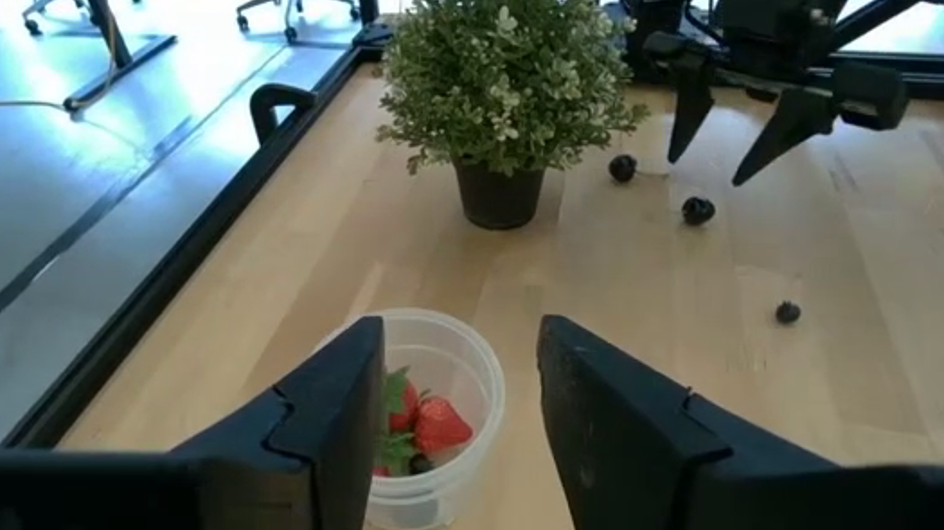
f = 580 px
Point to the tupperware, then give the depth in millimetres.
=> [436, 419], 333 millimetres
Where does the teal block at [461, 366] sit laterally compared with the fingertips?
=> not in frame
